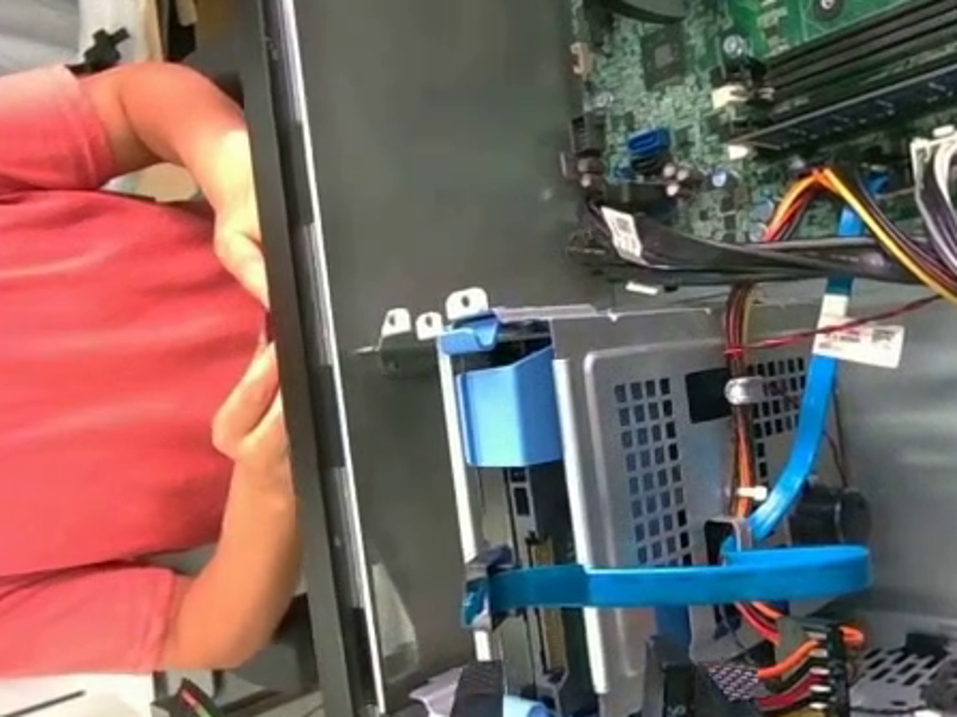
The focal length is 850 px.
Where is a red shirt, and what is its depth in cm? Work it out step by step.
Pixel: (18, 384)
Edge pixels: (65, 71), (65, 670)
Span in pixels = 670 - 71 = 599 px
Real span: about 50.6 cm
Distance = focal length * real span / span in pixels = 850 * 50.6 / 599 = 71.8 cm
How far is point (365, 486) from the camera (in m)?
0.267
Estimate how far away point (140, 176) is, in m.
0.812
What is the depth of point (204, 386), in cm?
75.7
